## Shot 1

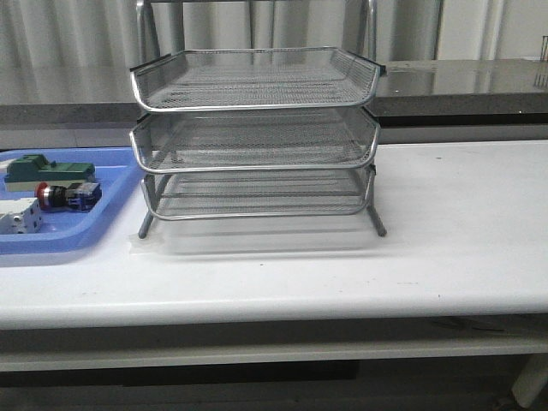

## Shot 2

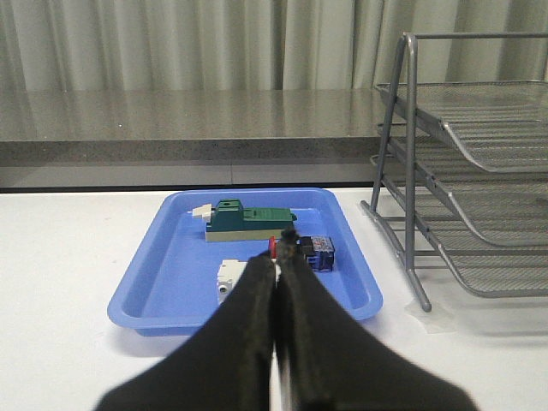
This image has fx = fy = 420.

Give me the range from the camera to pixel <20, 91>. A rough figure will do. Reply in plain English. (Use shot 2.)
The camera is separated from pixel <20, 91> by 1.26 metres.
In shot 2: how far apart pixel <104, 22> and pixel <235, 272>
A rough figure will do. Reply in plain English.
Taking depth into account, pixel <104, 22> and pixel <235, 272> are 1.06 metres apart.
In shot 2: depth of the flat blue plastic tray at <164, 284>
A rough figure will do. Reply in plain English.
The flat blue plastic tray at <164, 284> has a depth from the camera of 0.48 metres.
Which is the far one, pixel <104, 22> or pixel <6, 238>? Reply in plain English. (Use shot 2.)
Of pixel <104, 22> and pixel <6, 238>, the one with the larger depth is pixel <104, 22>.
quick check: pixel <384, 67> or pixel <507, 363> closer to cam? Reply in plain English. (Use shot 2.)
In the depth comparison of pixel <384, 67> and pixel <507, 363>, the closer one is pixel <507, 363>.
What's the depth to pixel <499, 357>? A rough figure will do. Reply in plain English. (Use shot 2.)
Measured from the camera, pixel <499, 357> is 0.37 metres away.
